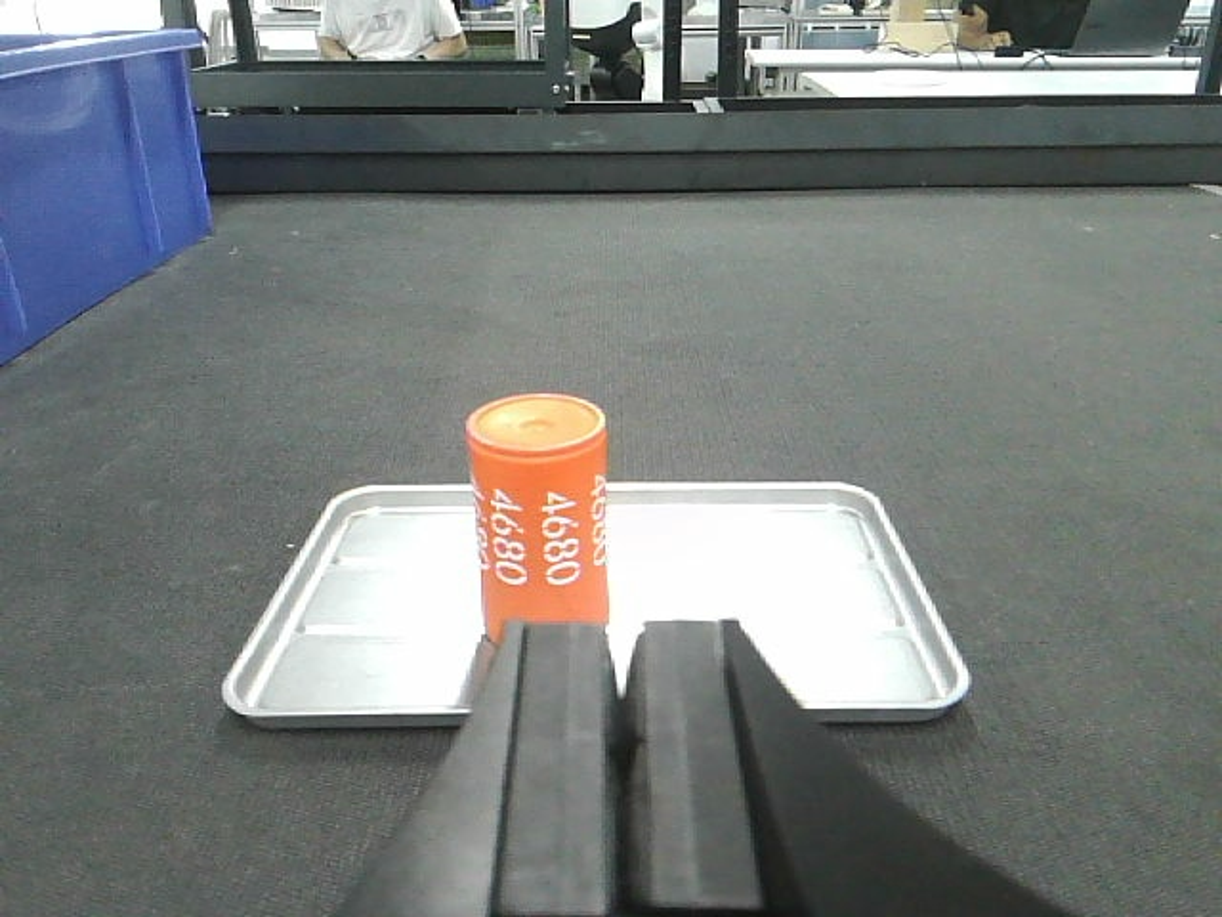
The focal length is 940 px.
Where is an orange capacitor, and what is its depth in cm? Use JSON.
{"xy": [537, 447], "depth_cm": 29.1}
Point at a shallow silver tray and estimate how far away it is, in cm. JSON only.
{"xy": [367, 635], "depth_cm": 33.5}
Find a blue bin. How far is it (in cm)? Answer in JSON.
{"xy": [104, 195], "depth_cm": 67.6}
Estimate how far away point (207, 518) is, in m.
0.41
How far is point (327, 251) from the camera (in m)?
0.80
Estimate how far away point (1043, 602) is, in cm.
35.1
